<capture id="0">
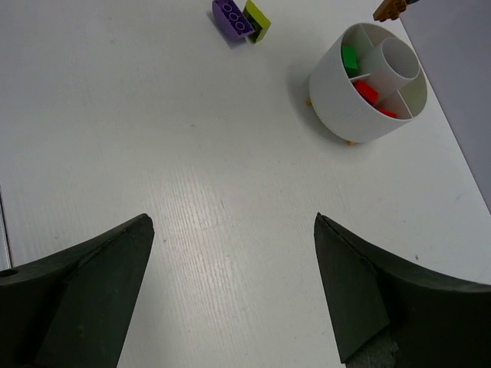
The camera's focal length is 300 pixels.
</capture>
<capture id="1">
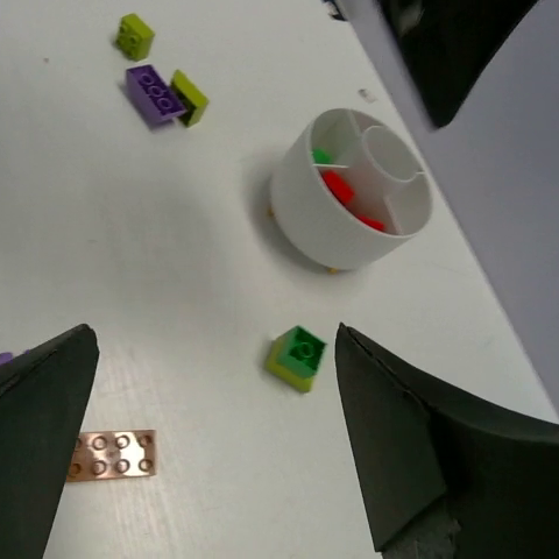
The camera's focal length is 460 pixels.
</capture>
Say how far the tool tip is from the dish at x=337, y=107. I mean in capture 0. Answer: 29.9 cm
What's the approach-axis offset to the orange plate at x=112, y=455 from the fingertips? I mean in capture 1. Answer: 2.8 cm
